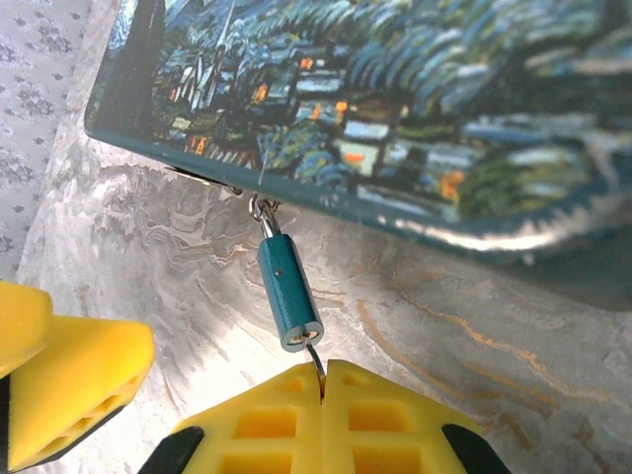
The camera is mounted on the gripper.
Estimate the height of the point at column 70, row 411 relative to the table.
It's 0.060 metres up.
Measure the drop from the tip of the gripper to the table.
I'd estimate 0.032 metres.
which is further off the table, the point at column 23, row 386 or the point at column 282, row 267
It's the point at column 23, row 386.
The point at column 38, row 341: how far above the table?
It's 0.082 metres up.
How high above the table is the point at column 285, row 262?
Its height is 0.044 metres.
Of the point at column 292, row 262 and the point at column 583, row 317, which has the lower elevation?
It's the point at column 583, row 317.
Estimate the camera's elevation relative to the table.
The camera is at 0.106 metres.
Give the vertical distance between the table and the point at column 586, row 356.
Its height is 0.000 metres.
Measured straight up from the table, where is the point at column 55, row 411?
It's 0.065 metres up.
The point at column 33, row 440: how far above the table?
It's 0.066 metres up.
